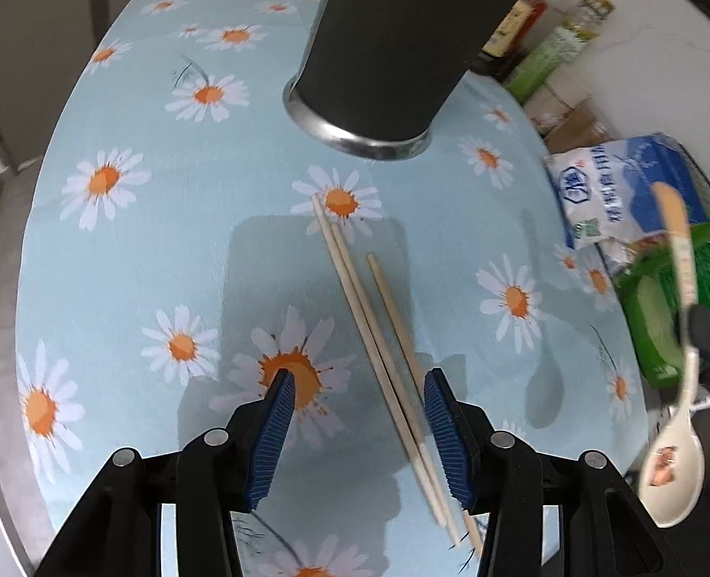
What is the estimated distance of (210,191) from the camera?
0.164 meters

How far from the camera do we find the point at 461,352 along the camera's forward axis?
0.176m

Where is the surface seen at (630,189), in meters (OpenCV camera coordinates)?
(0.271, -0.101, 0.226)

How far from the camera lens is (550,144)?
29.8 centimetres

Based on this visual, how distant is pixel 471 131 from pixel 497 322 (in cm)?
18.4

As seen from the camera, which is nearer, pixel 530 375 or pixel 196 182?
pixel 196 182

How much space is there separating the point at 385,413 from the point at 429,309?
64mm

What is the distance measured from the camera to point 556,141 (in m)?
0.290

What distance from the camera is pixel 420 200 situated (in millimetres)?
209

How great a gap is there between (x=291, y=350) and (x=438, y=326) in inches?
3.24

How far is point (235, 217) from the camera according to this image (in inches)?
6.45

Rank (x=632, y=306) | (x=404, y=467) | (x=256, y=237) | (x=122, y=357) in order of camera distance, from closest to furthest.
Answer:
1. (x=122, y=357)
2. (x=404, y=467)
3. (x=256, y=237)
4. (x=632, y=306)

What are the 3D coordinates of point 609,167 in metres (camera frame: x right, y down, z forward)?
(0.250, -0.122, 0.232)

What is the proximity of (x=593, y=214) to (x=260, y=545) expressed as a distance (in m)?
0.358

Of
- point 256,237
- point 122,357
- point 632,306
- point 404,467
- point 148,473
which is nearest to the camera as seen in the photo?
point 148,473

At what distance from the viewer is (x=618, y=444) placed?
0.640 ft

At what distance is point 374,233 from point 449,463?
0.134 meters

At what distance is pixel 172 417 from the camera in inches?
4.72

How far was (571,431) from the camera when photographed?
7.19 inches

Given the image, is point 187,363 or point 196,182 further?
point 196,182

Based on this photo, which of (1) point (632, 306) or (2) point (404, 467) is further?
(1) point (632, 306)

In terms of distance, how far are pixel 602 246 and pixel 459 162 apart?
0.609 ft

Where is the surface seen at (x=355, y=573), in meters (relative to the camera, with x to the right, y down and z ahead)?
(-0.001, 0.139, 0.114)
